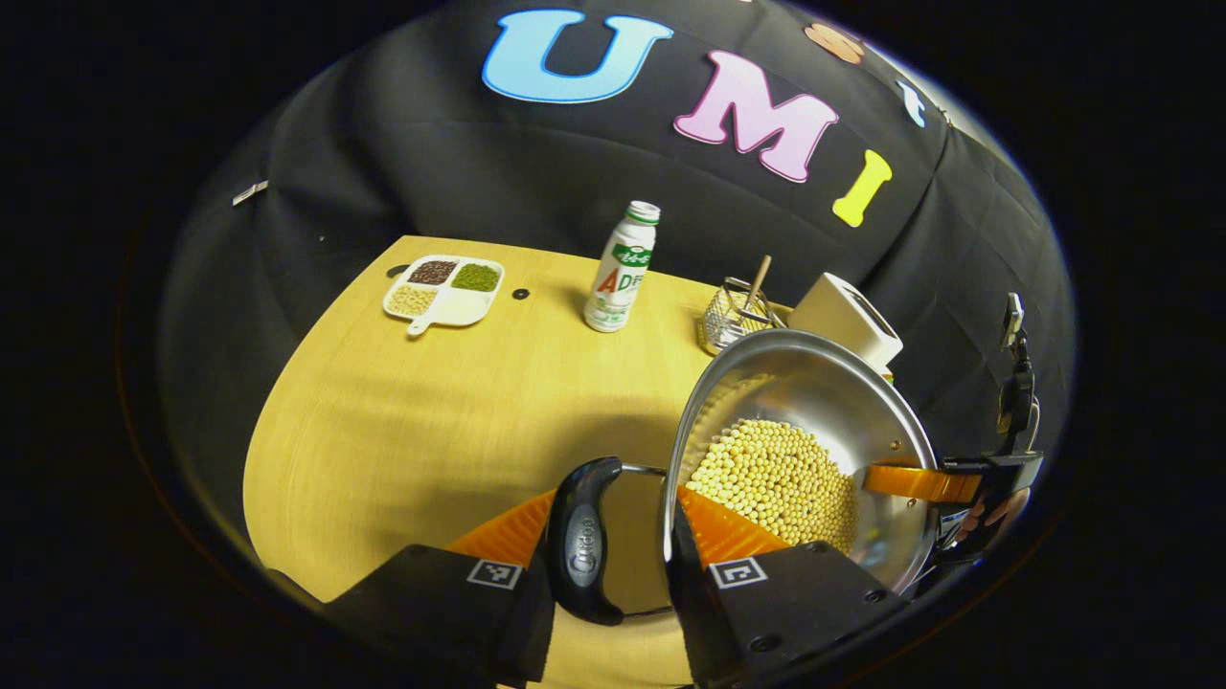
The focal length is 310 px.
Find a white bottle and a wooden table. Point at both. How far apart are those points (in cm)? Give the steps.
White bottle: pixel (620, 268), depth ≈ 35.7 cm
Wooden table: pixel (431, 421), depth ≈ 26.3 cm
Offset across the image ≈ 27.3 cm
Depth offset = 35.7 − 26.3 = 9.4 cm
Distance = √(offset across the image² + depth offset²) = √(27.3² + 9.4²) = 28.9 cm
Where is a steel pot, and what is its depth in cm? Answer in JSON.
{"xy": [814, 384], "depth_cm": 22.3}
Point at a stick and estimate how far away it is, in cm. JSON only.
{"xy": [760, 277], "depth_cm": 45.1}
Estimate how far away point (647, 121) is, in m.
0.418
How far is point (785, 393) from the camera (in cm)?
23.0
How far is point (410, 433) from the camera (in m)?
0.244
